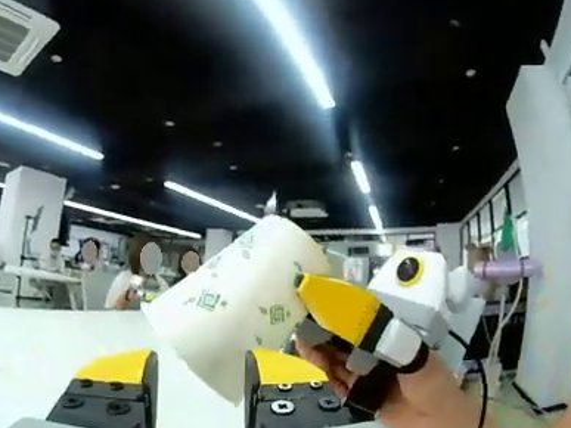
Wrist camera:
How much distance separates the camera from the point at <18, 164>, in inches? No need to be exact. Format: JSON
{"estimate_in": 150}
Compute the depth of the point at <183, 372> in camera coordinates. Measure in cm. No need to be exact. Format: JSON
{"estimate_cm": 63}
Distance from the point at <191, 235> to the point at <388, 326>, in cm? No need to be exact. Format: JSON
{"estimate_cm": 538}
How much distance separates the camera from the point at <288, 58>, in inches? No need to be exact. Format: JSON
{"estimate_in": 93}
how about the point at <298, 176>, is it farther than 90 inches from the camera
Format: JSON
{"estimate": true}
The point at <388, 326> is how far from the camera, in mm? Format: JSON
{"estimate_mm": 153}
